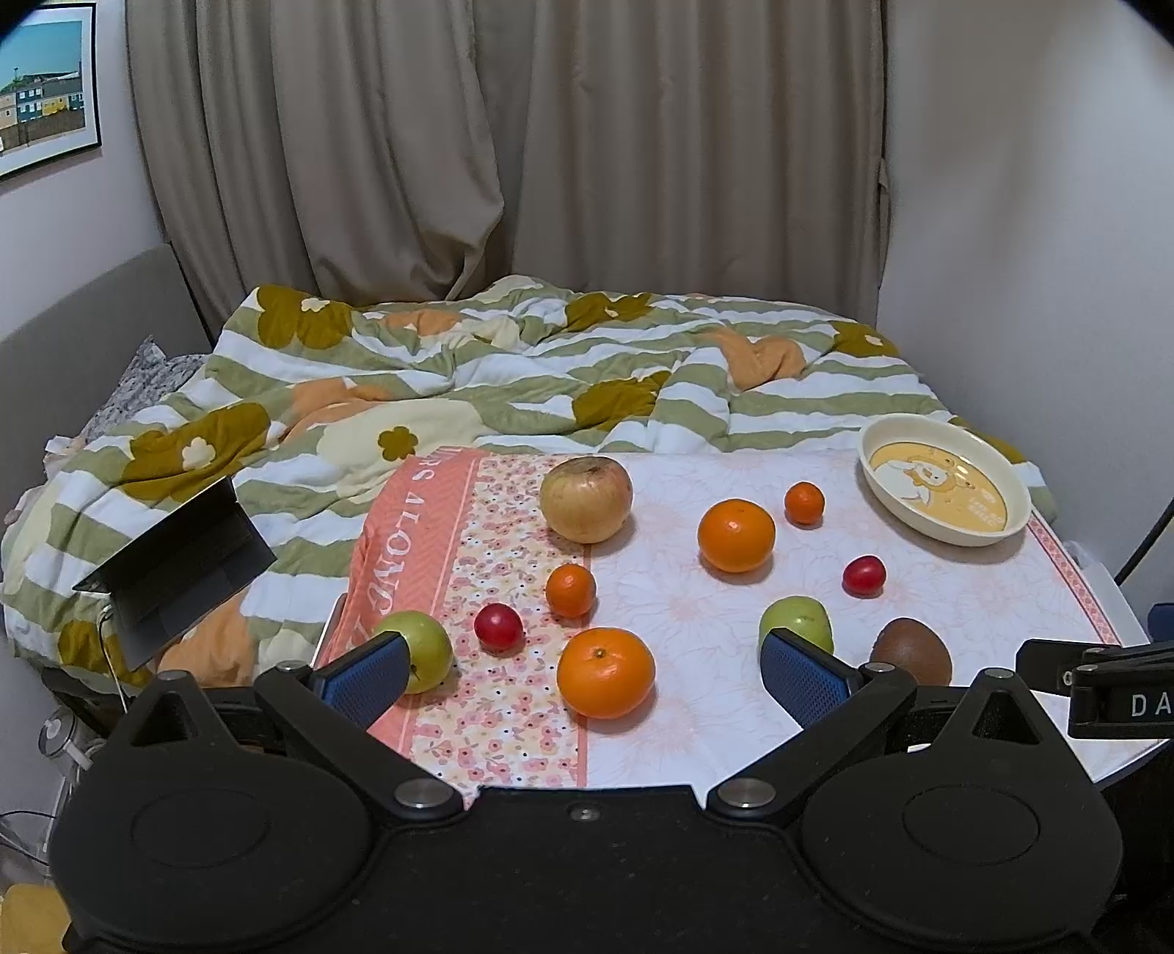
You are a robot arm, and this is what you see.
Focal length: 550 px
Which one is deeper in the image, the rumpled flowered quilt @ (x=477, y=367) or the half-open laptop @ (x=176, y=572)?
the rumpled flowered quilt
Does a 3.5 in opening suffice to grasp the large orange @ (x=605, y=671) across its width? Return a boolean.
true
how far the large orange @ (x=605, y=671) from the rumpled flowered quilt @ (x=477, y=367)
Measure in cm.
88.1 cm
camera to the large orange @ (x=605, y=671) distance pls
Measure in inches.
12.1 in
